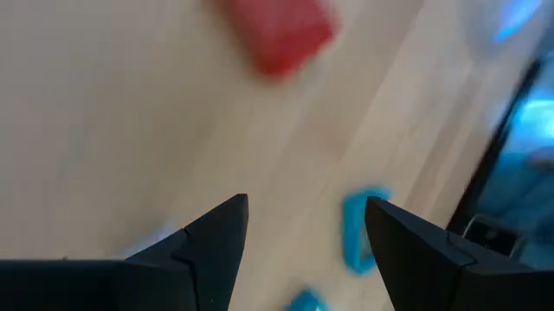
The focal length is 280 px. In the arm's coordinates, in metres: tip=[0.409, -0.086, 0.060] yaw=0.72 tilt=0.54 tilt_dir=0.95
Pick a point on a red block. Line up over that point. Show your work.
Red block: pixel (287, 27)
Spot straight below the gripper: (242, 169)
Gap right in the image ≈ 0.012 m
Gap up in the image ≈ 0.072 m
Image right, in the arm's axes = (cos(yaw), sin(yaw)) = (cos(0.72), sin(0.72)) = (0.752, 0.659)
Image up, in the arm's axes = (-sin(yaw), cos(yaw)) = (-0.659, 0.752)
Move = gap right × image right + gap up × image up = 0.012 × (0.752, 0.659) + 0.072 × (-0.659, 0.752) = (-0.038, 0.062) m
Target = tip + move = (0.409, -0.086) + (-0.038, 0.062) = (0.371, -0.024) m
Length of the move = √((-0.038)² + 0.062²) = 0.073 m
Lined up already (within 0.02 m)? 0.073 ≥ 0.02, so no
